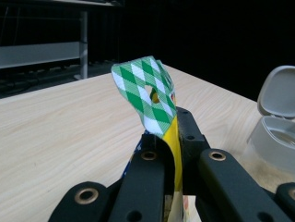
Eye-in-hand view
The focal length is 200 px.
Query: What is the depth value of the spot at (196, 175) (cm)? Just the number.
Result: 7.8
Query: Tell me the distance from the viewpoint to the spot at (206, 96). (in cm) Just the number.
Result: 57.5
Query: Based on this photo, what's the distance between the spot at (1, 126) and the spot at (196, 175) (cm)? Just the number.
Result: 37.6
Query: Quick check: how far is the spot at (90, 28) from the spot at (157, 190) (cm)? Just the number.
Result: 256.3
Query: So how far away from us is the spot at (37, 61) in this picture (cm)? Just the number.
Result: 170.4
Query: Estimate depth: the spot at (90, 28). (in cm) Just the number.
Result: 233.2
